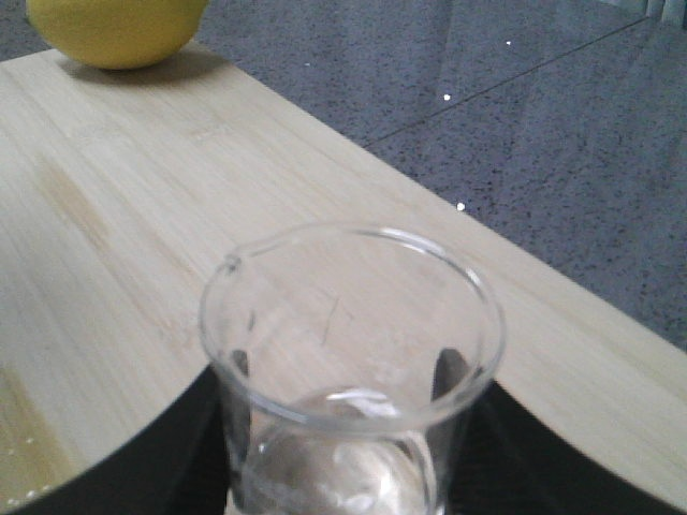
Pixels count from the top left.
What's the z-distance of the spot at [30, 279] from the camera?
6.7 inches
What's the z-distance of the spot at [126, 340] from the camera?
6.1 inches
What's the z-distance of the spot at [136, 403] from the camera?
5.5 inches
